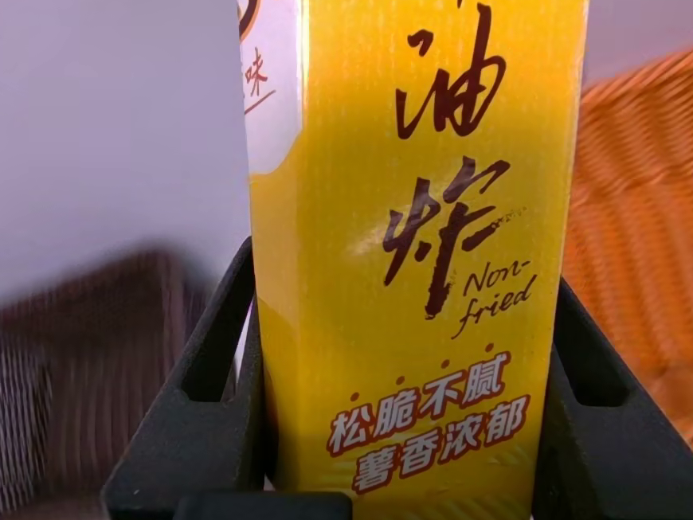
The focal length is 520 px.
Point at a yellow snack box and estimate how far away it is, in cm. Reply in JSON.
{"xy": [410, 69], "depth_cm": 6.8}
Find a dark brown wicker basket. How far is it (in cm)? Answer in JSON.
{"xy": [56, 366], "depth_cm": 54.6}
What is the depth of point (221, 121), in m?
0.291
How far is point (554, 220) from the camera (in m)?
0.080
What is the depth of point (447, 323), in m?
0.079
